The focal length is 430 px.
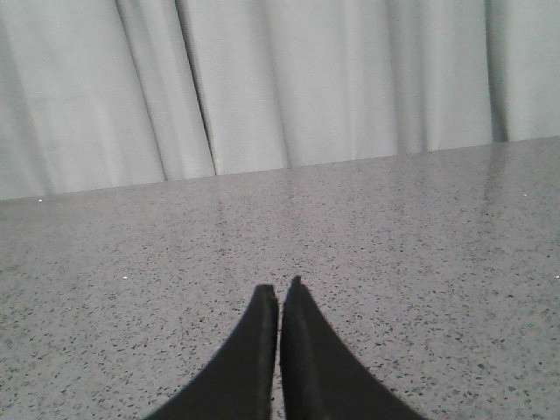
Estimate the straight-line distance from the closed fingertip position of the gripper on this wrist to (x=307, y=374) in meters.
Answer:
0.044

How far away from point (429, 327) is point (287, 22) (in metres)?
0.445

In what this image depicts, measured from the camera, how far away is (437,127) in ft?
1.957

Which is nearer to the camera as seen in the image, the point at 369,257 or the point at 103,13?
the point at 369,257

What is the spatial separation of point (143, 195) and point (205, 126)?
0.127 meters

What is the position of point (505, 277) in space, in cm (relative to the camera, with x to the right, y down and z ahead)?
(15.3, 5.8, 29.8)

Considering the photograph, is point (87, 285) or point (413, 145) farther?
point (413, 145)

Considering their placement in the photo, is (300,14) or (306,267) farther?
(300,14)

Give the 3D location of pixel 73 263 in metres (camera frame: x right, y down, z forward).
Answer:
(-0.189, 0.065, 0.397)

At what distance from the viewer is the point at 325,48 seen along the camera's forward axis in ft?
1.880

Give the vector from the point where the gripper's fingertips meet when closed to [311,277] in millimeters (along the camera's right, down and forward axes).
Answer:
(23, 31, 209)

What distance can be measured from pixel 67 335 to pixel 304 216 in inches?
9.19

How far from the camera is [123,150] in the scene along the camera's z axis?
0.601 m

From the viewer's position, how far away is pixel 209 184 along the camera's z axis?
57.9 cm

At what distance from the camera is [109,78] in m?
0.571

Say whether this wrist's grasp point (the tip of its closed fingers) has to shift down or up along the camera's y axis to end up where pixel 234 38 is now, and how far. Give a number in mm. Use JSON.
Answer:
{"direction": "up", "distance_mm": 231}

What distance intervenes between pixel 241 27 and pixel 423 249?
14.43 inches

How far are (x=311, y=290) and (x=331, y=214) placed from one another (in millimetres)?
139

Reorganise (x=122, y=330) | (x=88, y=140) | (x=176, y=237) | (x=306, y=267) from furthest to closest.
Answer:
(x=88, y=140), (x=176, y=237), (x=306, y=267), (x=122, y=330)

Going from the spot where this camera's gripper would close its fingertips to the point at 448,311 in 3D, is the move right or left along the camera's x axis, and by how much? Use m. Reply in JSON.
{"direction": "right", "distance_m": 0.105}

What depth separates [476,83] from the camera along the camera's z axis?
0.584 meters

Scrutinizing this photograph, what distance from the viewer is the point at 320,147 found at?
0.618 meters

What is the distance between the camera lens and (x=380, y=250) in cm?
35.3

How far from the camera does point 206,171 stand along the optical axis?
61.2 centimetres

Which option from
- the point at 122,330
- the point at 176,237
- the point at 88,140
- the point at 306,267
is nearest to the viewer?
the point at 122,330

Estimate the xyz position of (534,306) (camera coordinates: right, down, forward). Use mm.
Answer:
(154, 69, 265)

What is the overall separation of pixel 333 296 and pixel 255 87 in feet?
1.165
